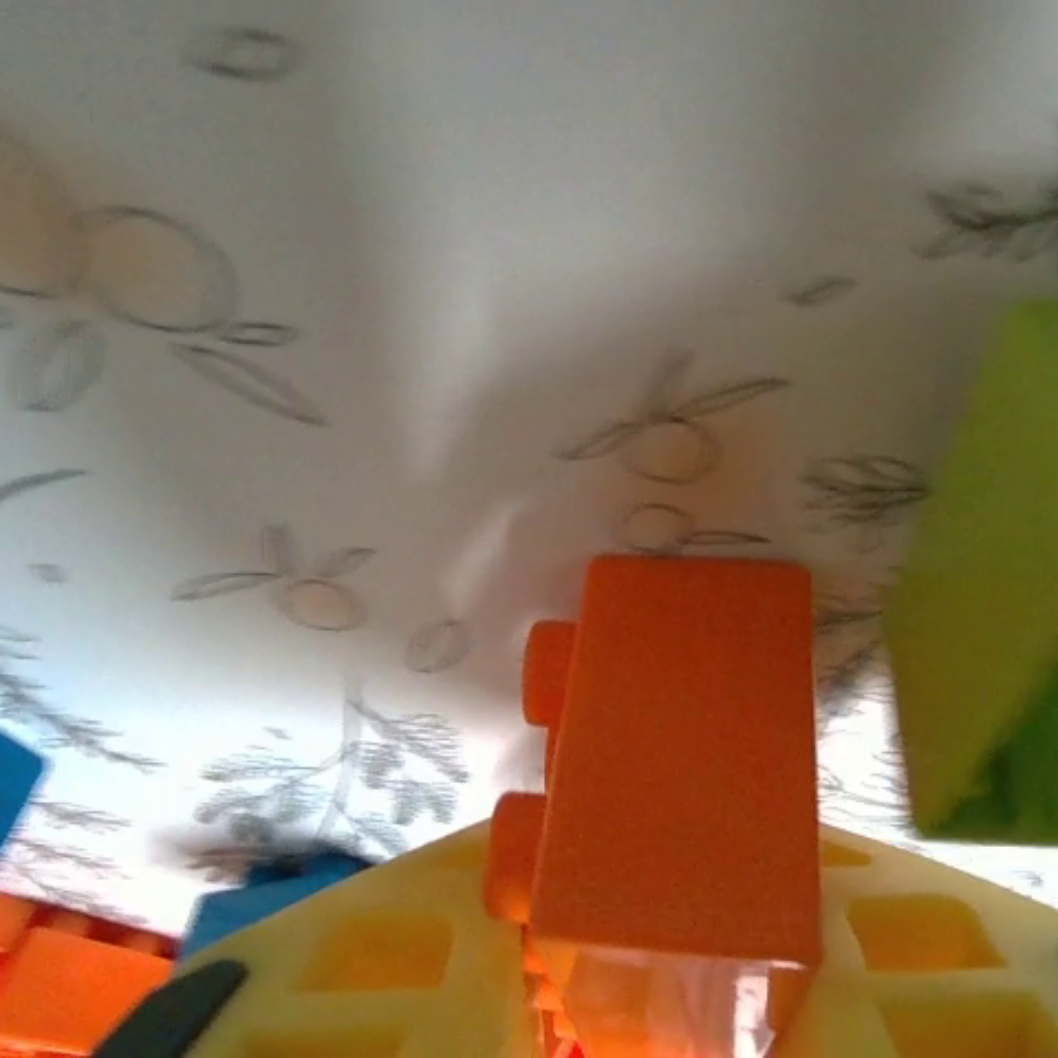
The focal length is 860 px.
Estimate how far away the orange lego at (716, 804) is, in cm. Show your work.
Real size ≈ 1.9 cm
Opposite edges: (547, 808), (814, 803)
Size in pixels = √((814 − 547)² + (808 − 803)²) = 267 px
Depth = focal length × real size ÷ size in pixels = 860 × 1.9 ÷ 267 = 6.1 cm
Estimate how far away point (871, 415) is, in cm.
6.1
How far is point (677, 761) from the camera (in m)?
0.062
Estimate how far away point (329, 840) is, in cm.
13.5
